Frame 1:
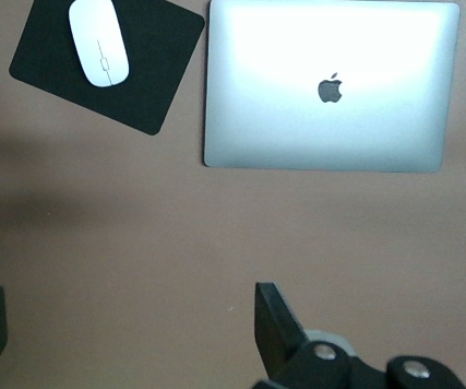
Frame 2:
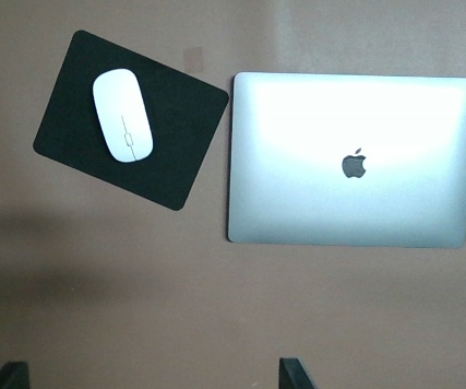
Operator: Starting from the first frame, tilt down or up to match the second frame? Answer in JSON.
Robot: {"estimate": "up"}
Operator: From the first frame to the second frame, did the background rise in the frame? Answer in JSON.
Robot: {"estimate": "no"}
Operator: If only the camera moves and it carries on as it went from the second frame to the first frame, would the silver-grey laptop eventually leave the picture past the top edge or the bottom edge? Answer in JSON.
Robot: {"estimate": "the top edge"}
